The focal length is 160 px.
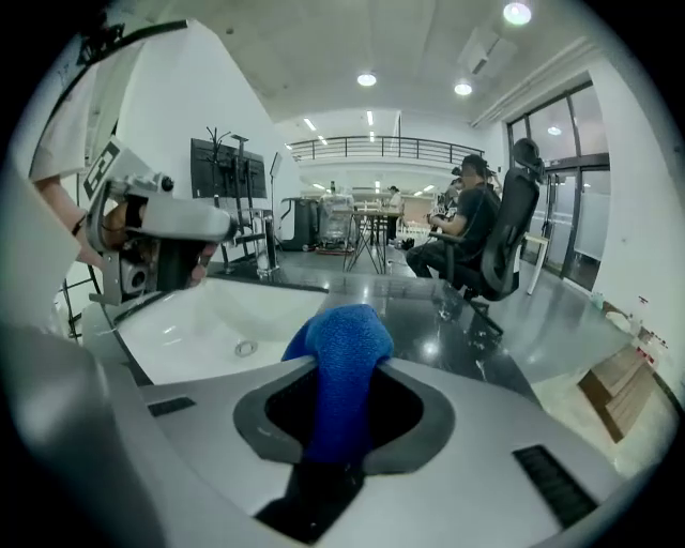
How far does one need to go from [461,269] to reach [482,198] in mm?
455

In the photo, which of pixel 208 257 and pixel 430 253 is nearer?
pixel 208 257

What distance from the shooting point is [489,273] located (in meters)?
0.71

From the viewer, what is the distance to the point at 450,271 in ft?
2.90

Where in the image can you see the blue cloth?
(345, 334)

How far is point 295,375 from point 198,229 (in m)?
0.13

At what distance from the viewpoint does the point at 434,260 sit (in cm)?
107.8

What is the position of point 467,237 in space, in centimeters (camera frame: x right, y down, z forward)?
(71.0, -23.9, 81.8)

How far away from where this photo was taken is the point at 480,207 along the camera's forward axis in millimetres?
763

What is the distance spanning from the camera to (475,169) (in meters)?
0.80

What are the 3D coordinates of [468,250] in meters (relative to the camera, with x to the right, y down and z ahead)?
(0.741, -0.162, 0.852)

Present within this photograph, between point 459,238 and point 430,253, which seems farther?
point 430,253

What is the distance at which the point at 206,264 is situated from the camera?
0.477 feet

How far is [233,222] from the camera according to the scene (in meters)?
0.12

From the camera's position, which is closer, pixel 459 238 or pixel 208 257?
pixel 208 257

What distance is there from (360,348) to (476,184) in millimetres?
1292

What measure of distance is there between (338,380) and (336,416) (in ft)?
0.08

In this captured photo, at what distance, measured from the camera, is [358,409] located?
77 millimetres
